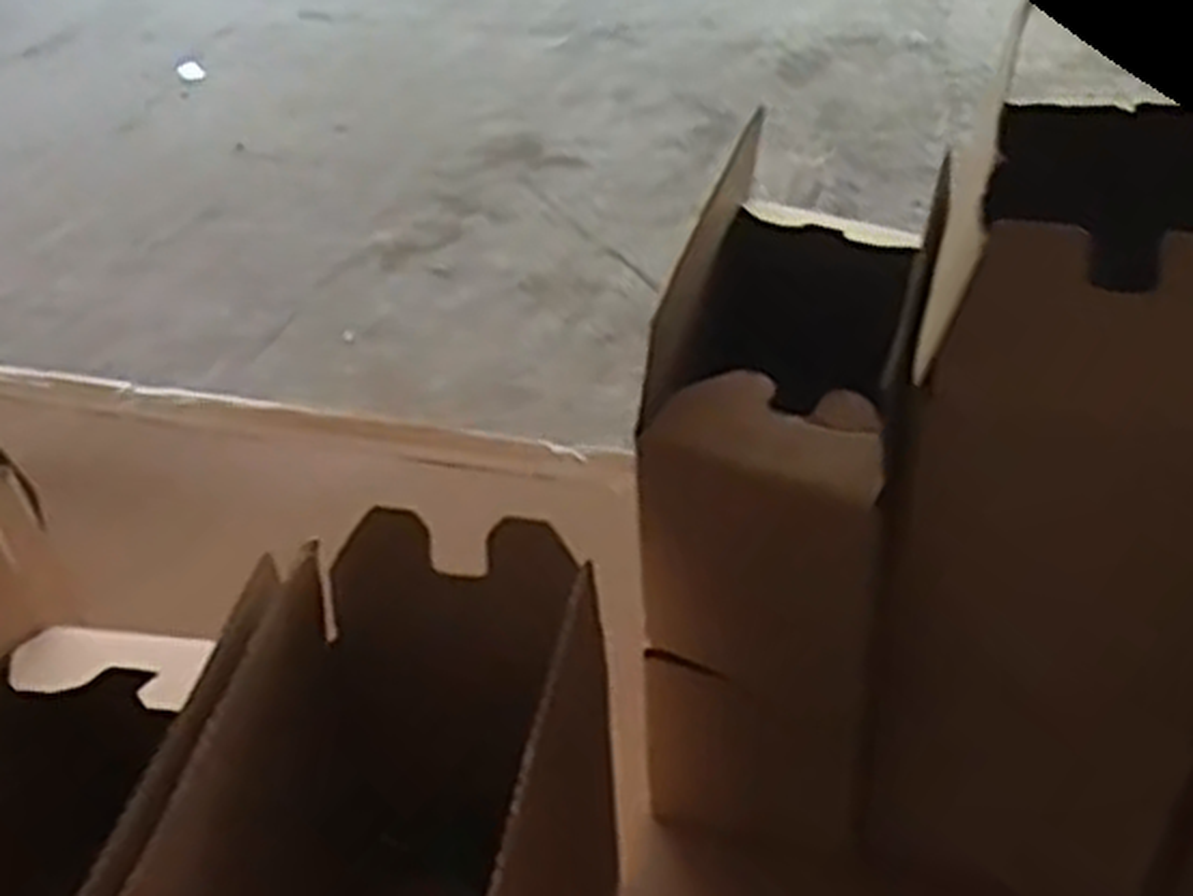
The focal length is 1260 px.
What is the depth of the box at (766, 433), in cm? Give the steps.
Edges: (762, 106), (670, 823)
Actual size ≈ 35.6 cm
Size in the image = √((762 − 670)² + (823 − 106)²) = 723 px
Distance = focal length × actual size ÷ size in the image = 1260 × 35.6 ÷ 723 = 62.0 cm
